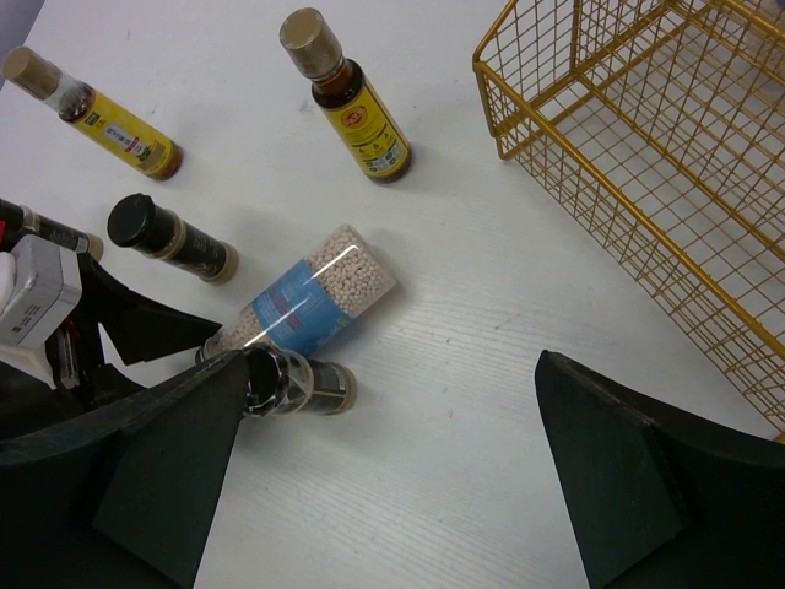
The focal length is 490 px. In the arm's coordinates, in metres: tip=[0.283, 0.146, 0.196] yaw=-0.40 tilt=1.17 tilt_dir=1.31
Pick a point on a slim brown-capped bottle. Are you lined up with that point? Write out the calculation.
Slim brown-capped bottle: pixel (352, 107)
Where the gripper would land if lowered vertically: (484, 402)
Error right in the image: about -0.060 m
Error up in the image: about 0.181 m
Image right, in the arm's axes = (cos(yaw), sin(yaw)) = (cos(-0.40), sin(-0.40)) = (0.921, -0.389)
Image up, in the arm's axes = (-sin(yaw), cos(yaw)) = (0.389, 0.921)
Move = error right * image right + error up * image up = -0.060 * (0.921, -0.389) + 0.181 * (0.389, 0.921) = (0.015, 0.190) m
Target = tip + move = (0.283, 0.146) + (0.015, 0.190) = (0.298, 0.336) m
Length of the move = sqrt(0.015^2 + 0.190^2) = 0.191 m
Lined up (within 0.02 m)? 0.191 >= 0.02, so no
